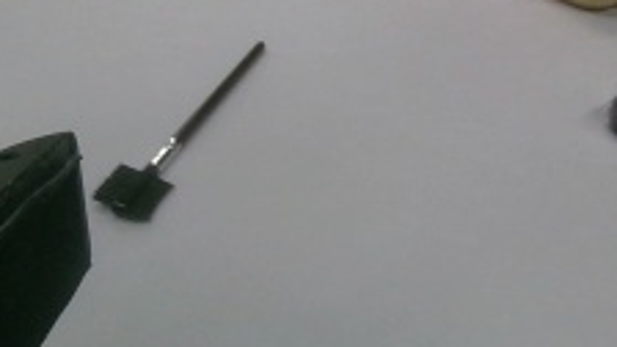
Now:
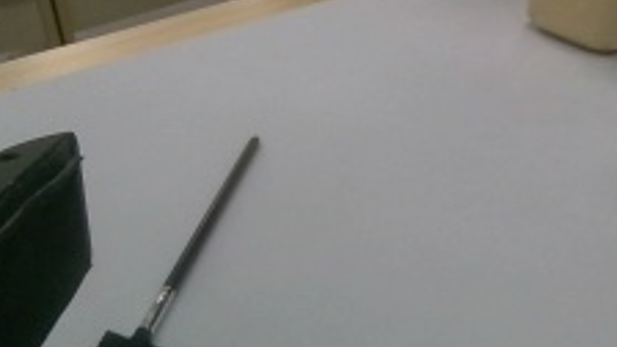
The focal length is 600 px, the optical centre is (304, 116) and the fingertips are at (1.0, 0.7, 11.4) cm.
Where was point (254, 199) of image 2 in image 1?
[257, 89]
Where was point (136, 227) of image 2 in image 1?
[149, 97]
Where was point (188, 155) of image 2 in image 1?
[199, 52]
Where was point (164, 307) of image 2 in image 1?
[172, 153]
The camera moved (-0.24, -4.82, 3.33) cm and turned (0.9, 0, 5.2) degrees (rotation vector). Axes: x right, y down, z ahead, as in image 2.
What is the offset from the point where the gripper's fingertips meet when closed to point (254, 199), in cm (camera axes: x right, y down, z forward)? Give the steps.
In image 1: (257, 89)
Lens distortion: small
Corrected for the turn = (257, 89) rotated by (-0.9, 0, -5.2) degrees = (255, 103)
Disparity in y = 103 - 199 = -96 px
Pixels from centre = 103 - 116 = -13 px
Depth = (focal length × move down - pixels from centre × move ahead) / disparity = (600 × (-4.82) - (-13) × 3.33) / (-96) = (-2892 - (-43.29)) / (-96) = -2848.71 / (-96) = 29.7 cm
Right of the camera = (x - centre x) × depth / focal length = (254 - 304) × 29.7 / 600 = -2.5 cm
Down from the camera = (y - centre y) × depth / focal length = (199 - 116) × 29.7 / 600 = 4.1 cm
From the fingertips = (right, down, depth) - fingertips = (-2.5, 4.1, 29.7) - (1.0, 0.7, 11.4) = (-3.5, 3.4, 18.3) cm
Between the fingers? no
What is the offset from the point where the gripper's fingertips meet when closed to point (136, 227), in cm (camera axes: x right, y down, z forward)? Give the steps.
In image 1: (149, 97)
Lens distortion: small
Corrected for the turn = (149, 97) rotated by (-0.9, 0, -5.2) degrees = (148, 121)
Disparity in y = 121 - 227 = -106 px
Pixels from centre = 121 - 116 = 5 px
Depth = (focal length × move down - pixels from centre × move ahead) / disparity = (600 × (-4.82) - 5 × 3.33) / (-106) = (-2892 - 16.65) / (-106) = -2908.65 / (-106) = 27.4 cm
Right of the camera = (x - centre x) × depth / focal length = (136 - 304) × 27.4 / 600 = -7.7 cm
Down from the camera = (y - centre y) × depth / focal length = (227 - 116) × 27.4 / 600 = 5.1 cm
From the fingertips = (right, down, depth) - fingertips = (-7.7, 5.1, 27.4) - (1.0, 0.7, 11.4) = (-8.7, 4.4, 16.0) cm
Between the fingers? no
